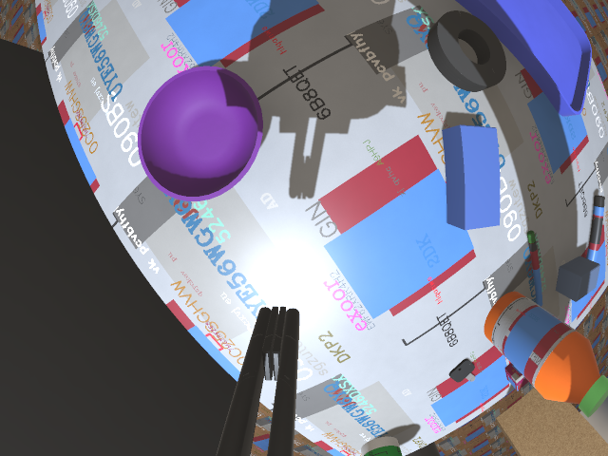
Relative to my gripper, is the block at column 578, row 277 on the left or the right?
Right.
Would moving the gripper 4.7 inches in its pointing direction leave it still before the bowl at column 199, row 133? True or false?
False.
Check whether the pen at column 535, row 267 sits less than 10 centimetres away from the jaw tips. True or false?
False.
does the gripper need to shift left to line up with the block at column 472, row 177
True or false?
False.
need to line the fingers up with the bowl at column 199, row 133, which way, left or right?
Left.
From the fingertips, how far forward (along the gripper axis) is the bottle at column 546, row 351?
0.008 metres.
